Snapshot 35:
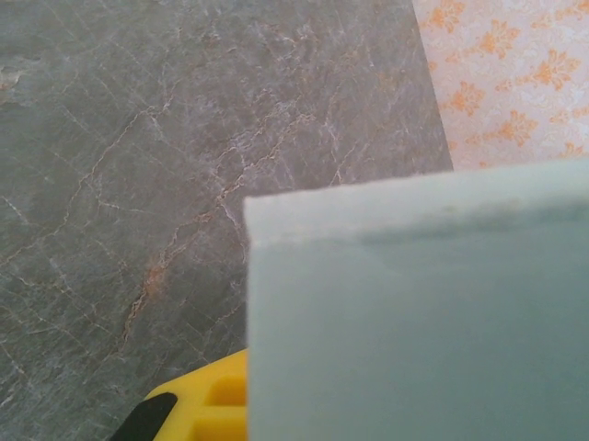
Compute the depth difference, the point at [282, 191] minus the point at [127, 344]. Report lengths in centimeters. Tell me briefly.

Close to 10 cm.

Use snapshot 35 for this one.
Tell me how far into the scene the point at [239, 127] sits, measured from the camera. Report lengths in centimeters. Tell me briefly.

It's 24 cm away.

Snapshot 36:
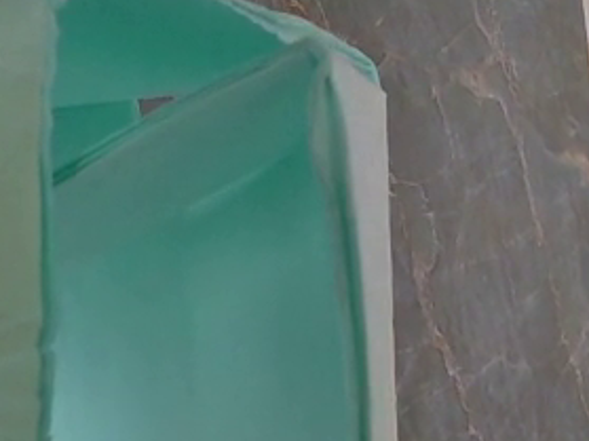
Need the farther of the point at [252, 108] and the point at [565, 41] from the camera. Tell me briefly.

Farther: the point at [565, 41]

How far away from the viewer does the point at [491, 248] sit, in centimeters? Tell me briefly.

Estimated at 29 cm.

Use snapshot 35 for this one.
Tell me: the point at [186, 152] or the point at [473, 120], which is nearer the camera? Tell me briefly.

The point at [186, 152] is nearer.

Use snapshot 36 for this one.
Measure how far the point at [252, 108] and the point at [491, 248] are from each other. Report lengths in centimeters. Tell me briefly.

Close to 21 cm.

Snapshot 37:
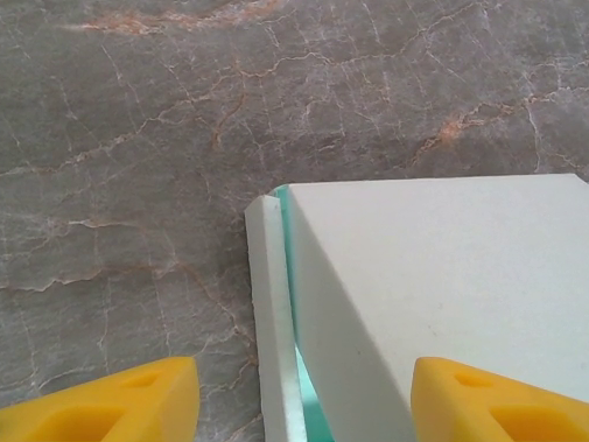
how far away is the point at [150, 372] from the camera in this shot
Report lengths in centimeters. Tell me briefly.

I'd estimate 8 cm.

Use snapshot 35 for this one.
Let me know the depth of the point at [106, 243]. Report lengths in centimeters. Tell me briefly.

Looks like 17 cm.

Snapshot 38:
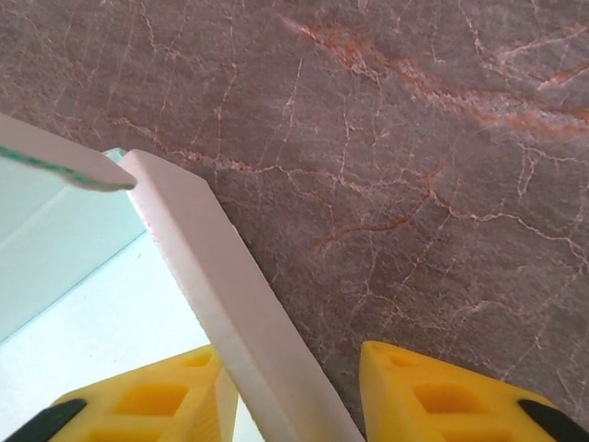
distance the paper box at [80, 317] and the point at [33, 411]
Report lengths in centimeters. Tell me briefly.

Close to 4 cm.

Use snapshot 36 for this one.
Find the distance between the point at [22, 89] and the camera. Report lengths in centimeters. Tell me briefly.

I'd estimate 7 cm.

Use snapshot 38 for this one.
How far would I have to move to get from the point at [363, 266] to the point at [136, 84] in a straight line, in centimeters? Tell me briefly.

Around 10 cm, point to point.

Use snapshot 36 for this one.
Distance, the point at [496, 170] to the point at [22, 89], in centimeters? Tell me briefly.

Close to 24 cm.

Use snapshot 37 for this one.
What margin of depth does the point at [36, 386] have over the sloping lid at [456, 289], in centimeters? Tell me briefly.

The point at [36, 386] is farther by 3 cm.

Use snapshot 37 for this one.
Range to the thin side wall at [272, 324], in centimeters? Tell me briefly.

15 cm, roughly.

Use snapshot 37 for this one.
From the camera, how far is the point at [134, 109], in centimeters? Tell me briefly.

It's 18 cm away.

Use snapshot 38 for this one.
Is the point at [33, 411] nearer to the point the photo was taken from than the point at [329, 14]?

Nope.

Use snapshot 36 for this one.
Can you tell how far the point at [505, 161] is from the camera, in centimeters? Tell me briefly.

30 cm or so.

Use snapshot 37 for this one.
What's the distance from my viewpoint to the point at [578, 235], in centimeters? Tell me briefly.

Roughly 17 cm from the viewpoint.

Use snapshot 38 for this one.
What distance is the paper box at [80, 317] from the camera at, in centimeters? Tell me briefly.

Around 14 cm.

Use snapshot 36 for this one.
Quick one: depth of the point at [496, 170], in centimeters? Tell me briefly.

29 cm from the camera.

